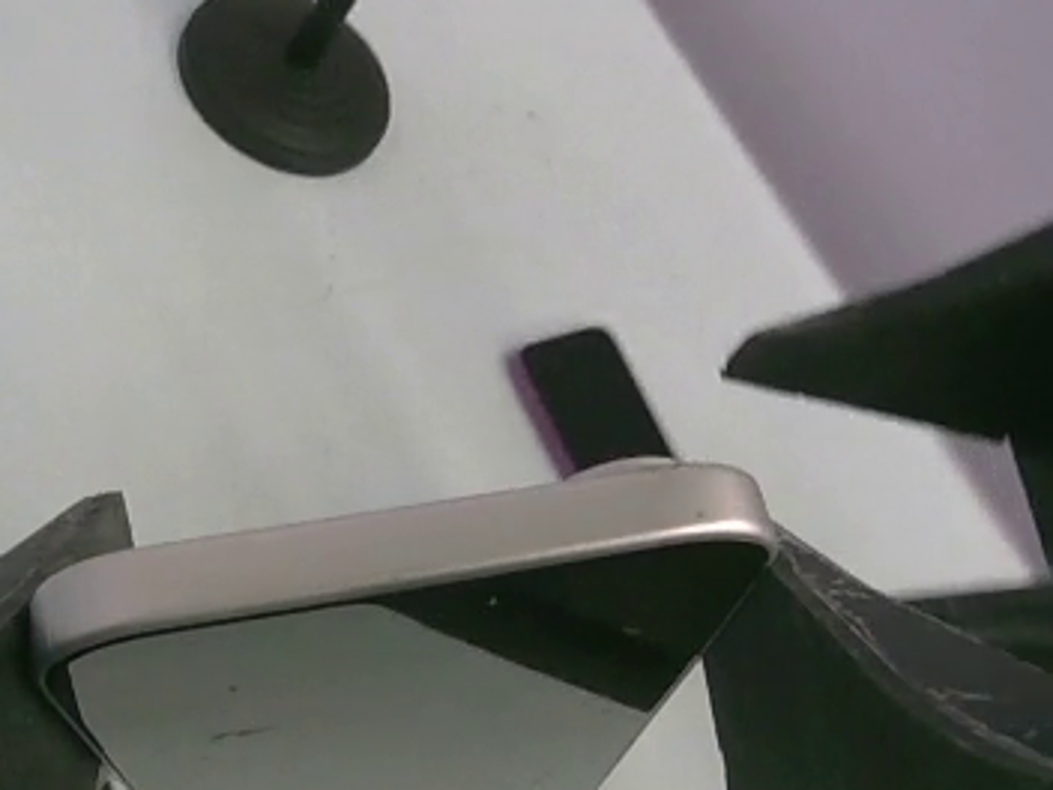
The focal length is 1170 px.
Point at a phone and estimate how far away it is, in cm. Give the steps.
Pixel: (369, 686)
Opposite edges: (82, 733), (722, 625)
Span in pixels = √((722 − 82)² + (733 − 625)²) = 649 px
Real span ≈ 7.0 cm
Distance = focal length × real span / span in pixels = 1170 × 7.0 / 649 = 12.6 cm
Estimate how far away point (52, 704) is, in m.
0.116
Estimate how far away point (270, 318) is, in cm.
53.0
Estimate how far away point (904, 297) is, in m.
0.247
